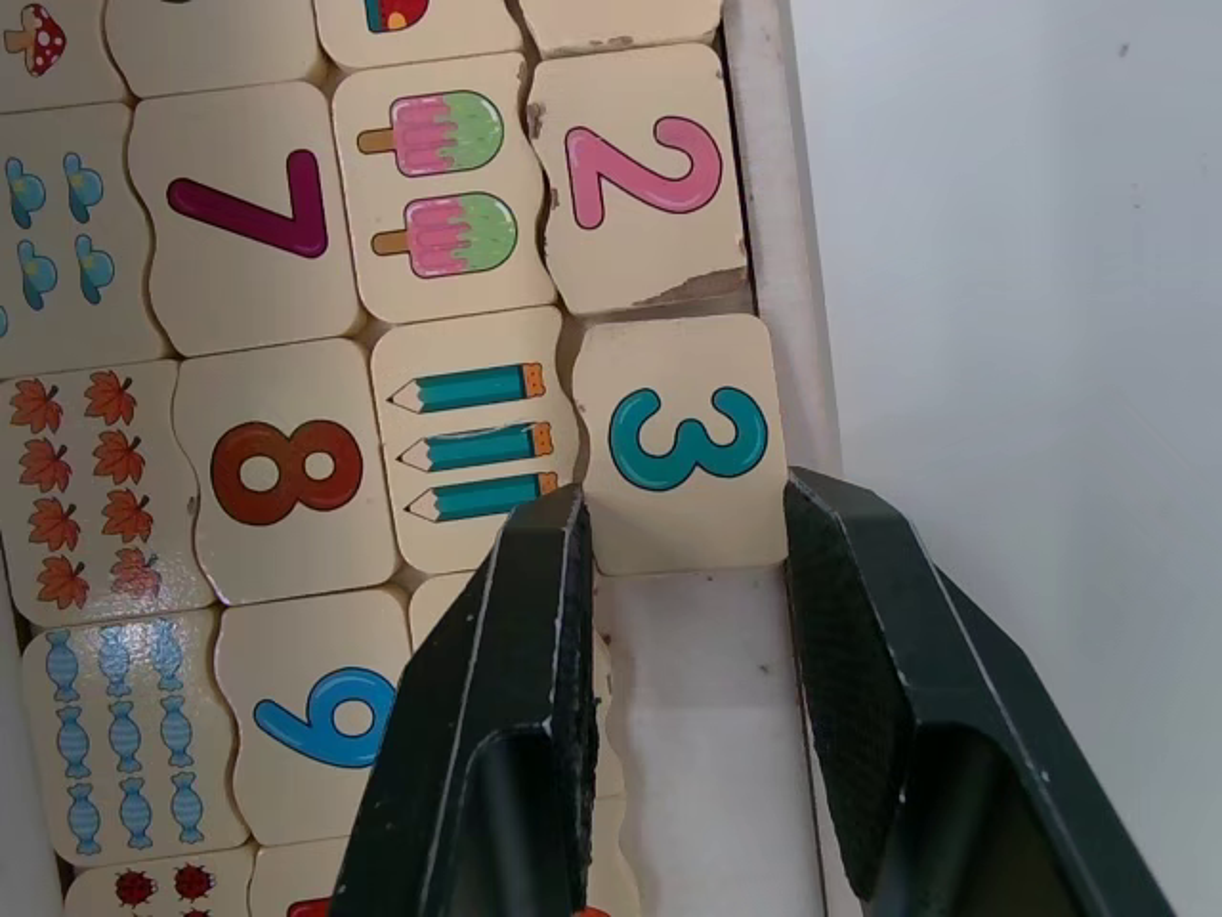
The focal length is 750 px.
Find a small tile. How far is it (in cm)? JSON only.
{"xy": [631, 125], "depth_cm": 10.5}
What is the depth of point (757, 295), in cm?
10.8
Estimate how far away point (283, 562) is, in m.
0.108
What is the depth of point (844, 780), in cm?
7.7
